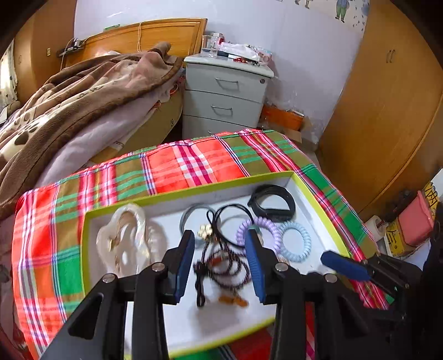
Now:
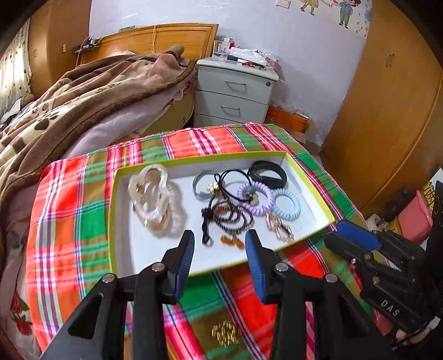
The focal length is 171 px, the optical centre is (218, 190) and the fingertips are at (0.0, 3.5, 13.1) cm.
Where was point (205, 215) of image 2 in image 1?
[198, 272]
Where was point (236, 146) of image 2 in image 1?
[232, 165]
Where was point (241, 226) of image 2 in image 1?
[243, 281]
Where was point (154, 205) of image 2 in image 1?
[134, 259]
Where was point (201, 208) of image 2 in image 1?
[192, 263]
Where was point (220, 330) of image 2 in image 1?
out of view
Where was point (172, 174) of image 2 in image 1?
[153, 212]
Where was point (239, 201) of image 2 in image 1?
[240, 248]
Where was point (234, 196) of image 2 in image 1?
[233, 242]
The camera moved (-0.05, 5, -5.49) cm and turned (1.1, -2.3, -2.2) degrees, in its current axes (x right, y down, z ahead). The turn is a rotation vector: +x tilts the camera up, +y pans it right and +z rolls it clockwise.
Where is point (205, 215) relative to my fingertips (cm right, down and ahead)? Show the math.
Same point in image 1: (198, 272)
Lens distortion: too large to triangulate
Depth ≈ 20.4 cm
Right of the camera = (x - centre x) × depth / focal length = (205 - 218) × 20.4 / 171 = -1.6 cm
Down from the camera = (y - centre y) × depth / focal length = (215 - 190) × 20.4 / 171 = 3.0 cm
From the fingertips = (right, down, depth) - fingertips = (-1.6, 3.0, 20.4) - (0.0, 3.5, 13.1) = (-1.6, -0.5, 7.3) cm
If I closed now, would that point be between the fingertips? no
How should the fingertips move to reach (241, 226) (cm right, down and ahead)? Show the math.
Same point in image 1: (243, 281)
Lens distortion: too large to triangulate
Depth ≈ 20.4 cm
Right of the camera = (x - centre x) × depth / focal length = (241 - 218) × 20.4 / 171 = 2.7 cm
Down from the camera = (y - centre y) × depth / focal length = (226 - 190) × 20.4 / 171 = 4.3 cm
From the fingertips = (right, down, depth) - fingertips = (2.7, 4.3, 20.4) - (0.0, 3.5, 13.1) = (2.7, 0.8, 7.3) cm
If I closed now, would that point be between the fingertips? no
